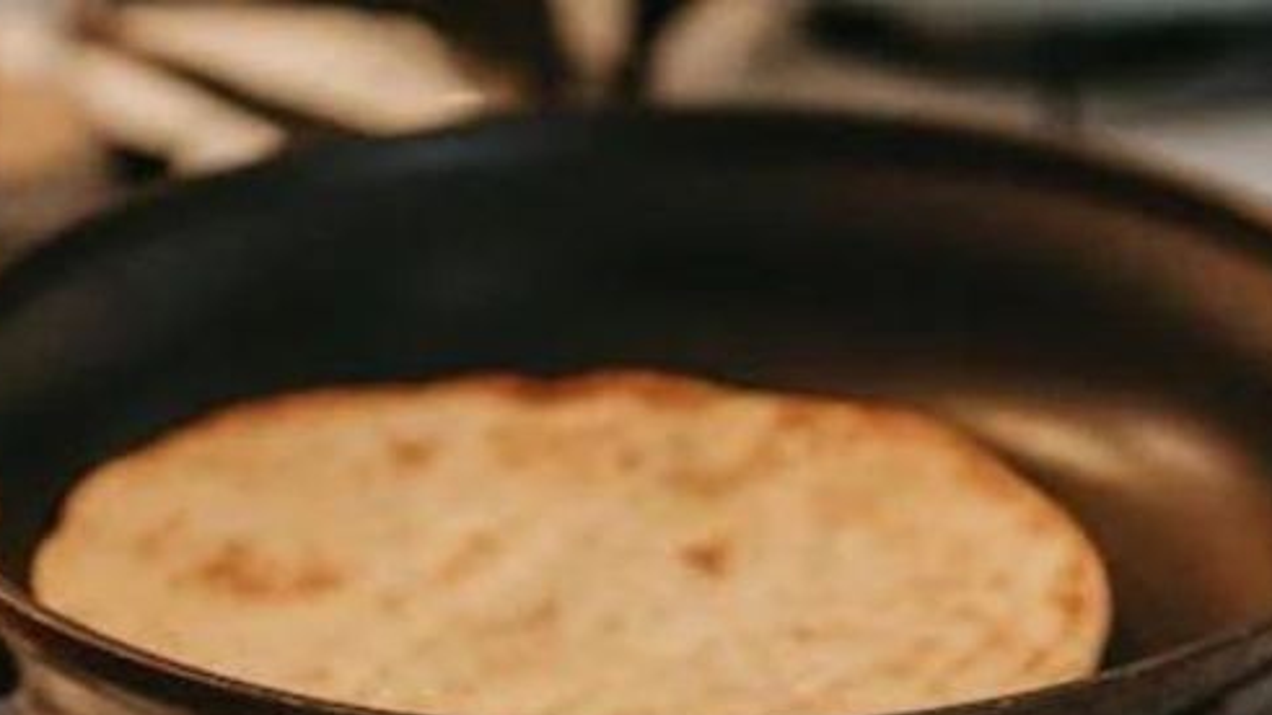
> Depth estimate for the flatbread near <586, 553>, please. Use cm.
96.0
